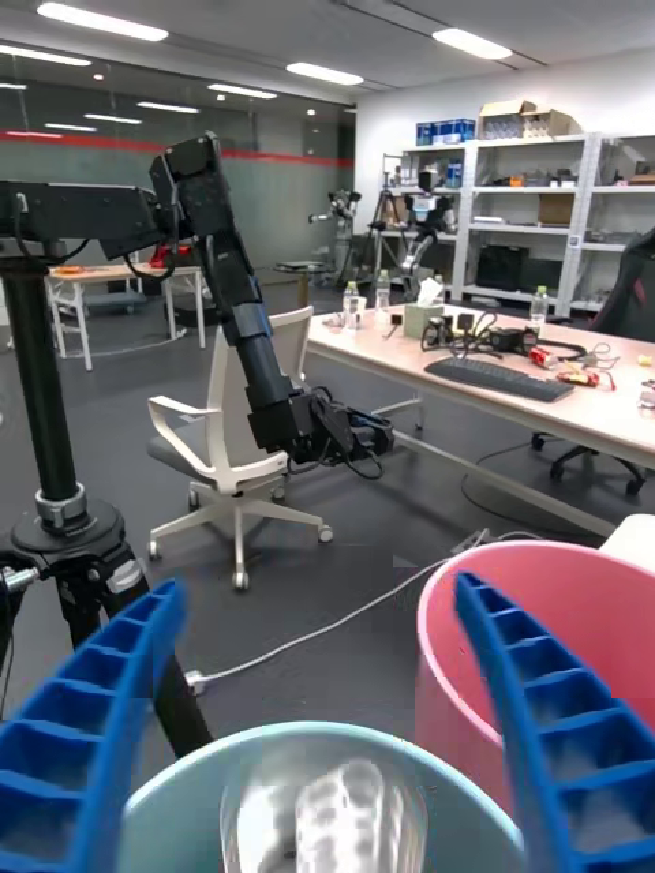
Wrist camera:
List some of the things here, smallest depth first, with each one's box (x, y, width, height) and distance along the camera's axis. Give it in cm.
- light blue bucket: [119, 722, 405, 151]; 19.7 cm
- pink bucket: [415, 542, 240, 271]; 32.3 cm
- black tripod: [0, 239, 212, 518]; 50.3 cm
- black keyboard: [426, 357, 148, 45]; 167.6 cm
- white office chair: [149, 307, 184, 284]; 173.8 cm
- clear plastic bottle: [529, 285, 20, 49]; 215.2 cm
- tissue box: [403, 304, 42, 36]; 215.4 cm
- clear plastic bottle: [343, 281, 16, 49]; 227.9 cm
- clear plastic bottle: [374, 270, 16, 60]; 268.7 cm
- white metal shelf: [592, 186, 63, 9]; 582.7 cm
- white metal shelf: [583, 243, 42, 11]; 601.9 cm
- cardboard box: [521, 106, 60, 33]; 606.8 cm
- white metal shelf: [474, 186, 103, 9]; 630.8 cm
- cardboard box: [538, 192, 36, 34]; 634.1 cm
- cardboard box: [478, 98, 58, 42]; 638.0 cm
- white metal shelf: [463, 285, 69, 18]; 680.5 cm
- white metal shelf: [469, 222, 100, 14]; 688.0 cm
- black tripod: [356, 173, 51, 109]; 689.6 cm
- white metal shelf: [390, 186, 71, 10]; 722.0 cm

